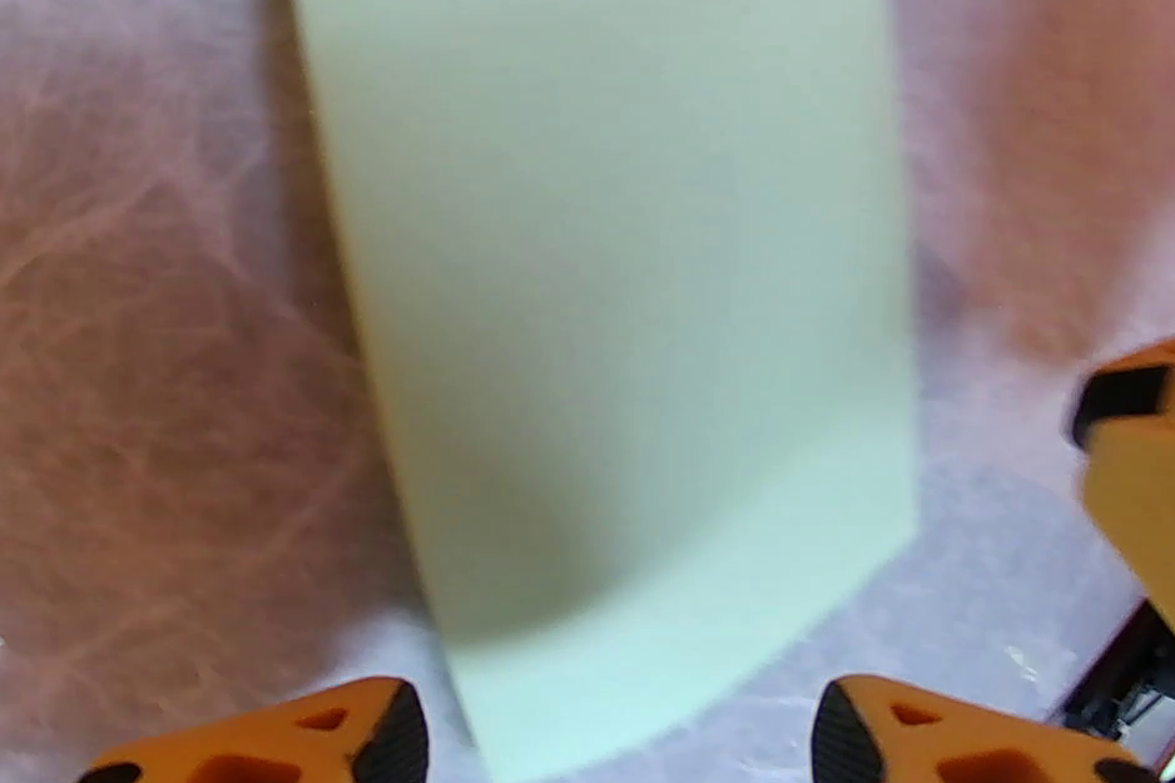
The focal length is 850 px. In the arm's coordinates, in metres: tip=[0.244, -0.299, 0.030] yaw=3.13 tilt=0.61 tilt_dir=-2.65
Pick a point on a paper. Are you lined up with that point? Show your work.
Paper: at (600, 114)
Spot straight below the gripper: (468, 598)
Gap right in the picture ≈ 0.019 m
Gap up in the picture ≈ 0.063 m
Picture right, in the arm's axes = (cos(yaw), sin(yaw)) = (cos(3.13), sin(3.13)) = (-1.000, 0.012)
Picture up, in the arm's axes = (-sin(yaw), cos(yaw)) = (-0.012, -1.000)
Move = gap right * picture right + gap up * picture up = 0.019 * (-1.000, 0.012) + 0.063 * (-0.012, -1.000) = (-0.020, -0.063) m
Target = tip + move = (0.244, -0.299) + (-0.020, -0.063) = (0.224, -0.362) m
Length of the move = sqrt((-0.020)^2 + (-0.063)^2) = 0.066 m
Lined up (within 0.02 m)? 0.066 >= 0.02, so no
